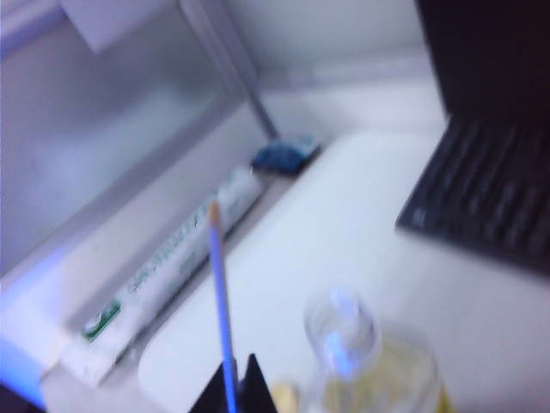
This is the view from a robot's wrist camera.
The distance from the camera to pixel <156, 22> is 66.9cm.
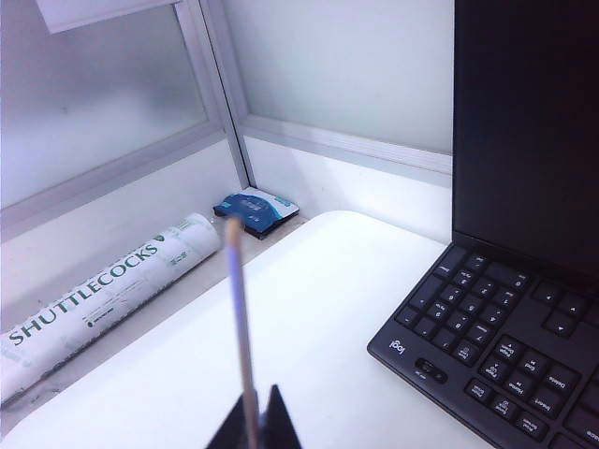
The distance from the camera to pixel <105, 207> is 61.5cm.
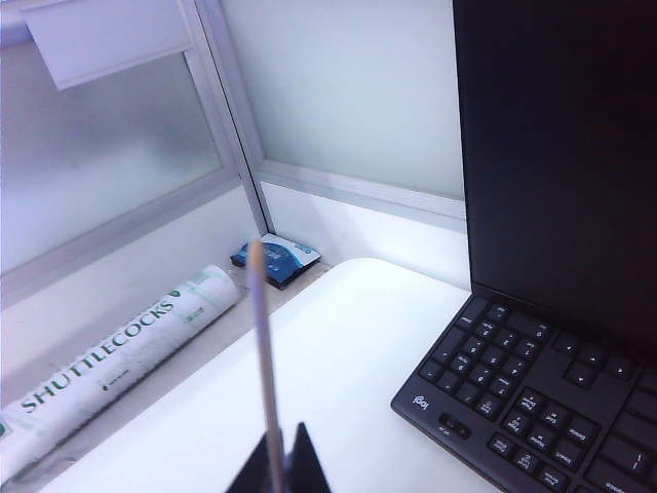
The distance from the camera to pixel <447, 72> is 44.0cm.
